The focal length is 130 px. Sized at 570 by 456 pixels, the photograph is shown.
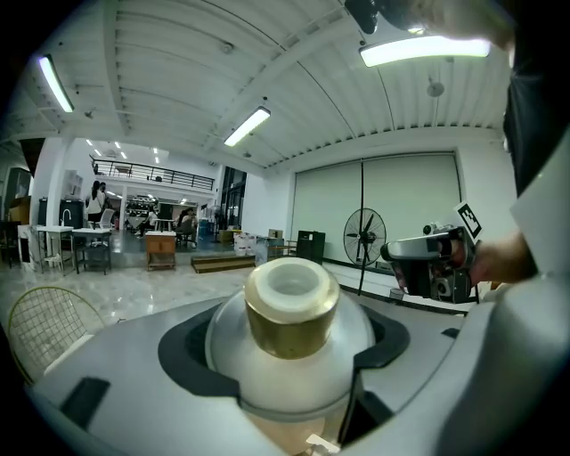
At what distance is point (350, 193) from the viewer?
257.7 cm

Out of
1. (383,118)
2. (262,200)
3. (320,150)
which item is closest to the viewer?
(383,118)

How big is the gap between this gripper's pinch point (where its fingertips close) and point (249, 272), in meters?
3.191

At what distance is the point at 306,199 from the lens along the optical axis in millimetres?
3337

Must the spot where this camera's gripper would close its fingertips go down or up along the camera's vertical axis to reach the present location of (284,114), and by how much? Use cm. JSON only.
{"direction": "up", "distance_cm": 194.8}

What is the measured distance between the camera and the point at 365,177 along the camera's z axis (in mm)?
2369

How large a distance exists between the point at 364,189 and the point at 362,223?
104.6cm

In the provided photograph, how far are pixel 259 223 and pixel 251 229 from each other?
1.582ft

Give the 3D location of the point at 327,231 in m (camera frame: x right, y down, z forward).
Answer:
(0.878, 0.026, 2.912)

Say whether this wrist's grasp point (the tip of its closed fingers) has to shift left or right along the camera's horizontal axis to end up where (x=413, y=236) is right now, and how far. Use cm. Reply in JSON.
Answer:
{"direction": "right", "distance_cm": 210.1}

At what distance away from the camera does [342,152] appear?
95.49 inches

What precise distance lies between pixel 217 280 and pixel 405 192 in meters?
3.801

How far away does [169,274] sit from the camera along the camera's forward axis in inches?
82.56

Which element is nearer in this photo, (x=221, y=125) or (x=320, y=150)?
(x=221, y=125)

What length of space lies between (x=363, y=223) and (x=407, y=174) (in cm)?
140.3

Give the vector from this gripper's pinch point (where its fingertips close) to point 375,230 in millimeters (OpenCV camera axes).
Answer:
(1126, -50, 1458)

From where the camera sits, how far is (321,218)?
3.038 metres

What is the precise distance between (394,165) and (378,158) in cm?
32.4

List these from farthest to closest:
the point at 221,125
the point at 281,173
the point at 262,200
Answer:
1. the point at 262,200
2. the point at 281,173
3. the point at 221,125

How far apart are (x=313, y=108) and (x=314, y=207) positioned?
80.85 inches

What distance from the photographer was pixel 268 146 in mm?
2834

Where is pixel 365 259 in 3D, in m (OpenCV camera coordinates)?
(1.082, 0.413, 1.702)

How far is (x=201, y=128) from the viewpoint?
2.058 m

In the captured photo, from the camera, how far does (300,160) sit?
124.16 inches

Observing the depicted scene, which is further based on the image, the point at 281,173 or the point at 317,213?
the point at 281,173

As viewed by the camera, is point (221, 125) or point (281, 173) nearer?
point (221, 125)

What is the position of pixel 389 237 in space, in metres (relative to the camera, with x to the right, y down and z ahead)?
(1.803, 0.131, 2.056)
